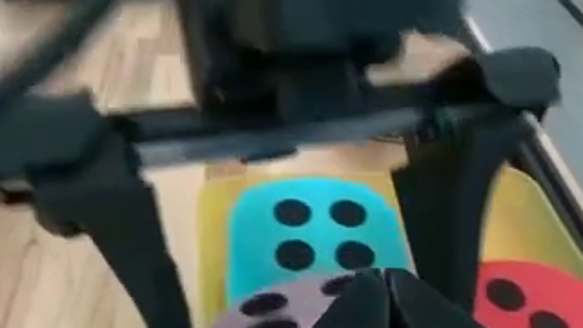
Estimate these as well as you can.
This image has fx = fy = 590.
the cyan die @ (x=312, y=232) vs point (x=496, y=19) closest = cyan die @ (x=312, y=232)
point (x=148, y=68) vs point (x=314, y=181) closest = point (x=314, y=181)
point (x=574, y=46) vs point (x=57, y=254) closest = point (x=57, y=254)
camera range to point (x=341, y=82) (metres) = 0.171
distance point (x=148, y=68) to the cyan die @ (x=312, y=232) (metres) = 0.289
camera-to-point (x=474, y=212) distance (metres) = 0.194
